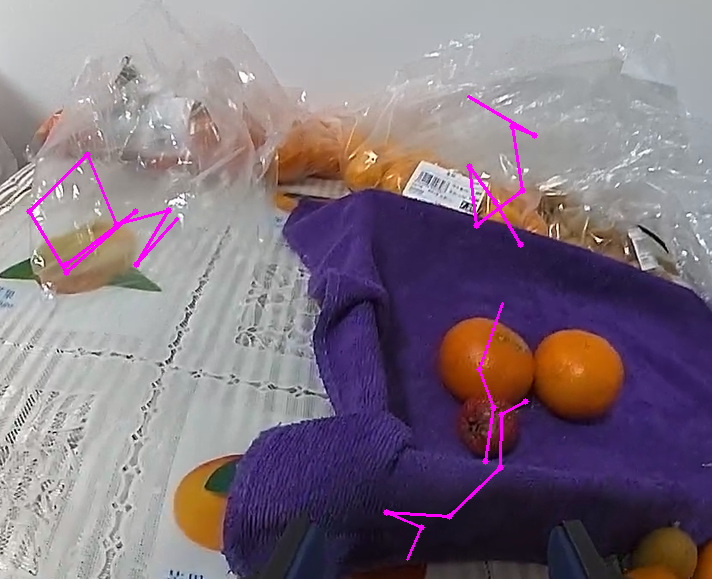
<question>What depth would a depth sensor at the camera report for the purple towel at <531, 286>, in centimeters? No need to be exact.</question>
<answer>33</answer>
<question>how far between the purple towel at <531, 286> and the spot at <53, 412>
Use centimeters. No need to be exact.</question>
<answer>28</answer>
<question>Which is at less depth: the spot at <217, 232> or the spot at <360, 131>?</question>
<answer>spot at <217, 232></answer>
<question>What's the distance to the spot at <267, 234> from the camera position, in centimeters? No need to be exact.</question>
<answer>31</answer>
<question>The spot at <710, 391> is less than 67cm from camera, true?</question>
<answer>Yes.</answer>
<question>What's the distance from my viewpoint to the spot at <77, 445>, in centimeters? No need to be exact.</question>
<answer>16</answer>
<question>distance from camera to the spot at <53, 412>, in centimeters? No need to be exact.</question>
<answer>16</answer>
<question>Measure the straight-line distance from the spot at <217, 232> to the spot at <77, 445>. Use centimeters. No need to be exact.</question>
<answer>17</answer>
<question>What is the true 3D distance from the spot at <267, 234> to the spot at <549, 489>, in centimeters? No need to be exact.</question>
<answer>22</answer>
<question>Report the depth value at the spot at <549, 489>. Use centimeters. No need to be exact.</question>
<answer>14</answer>
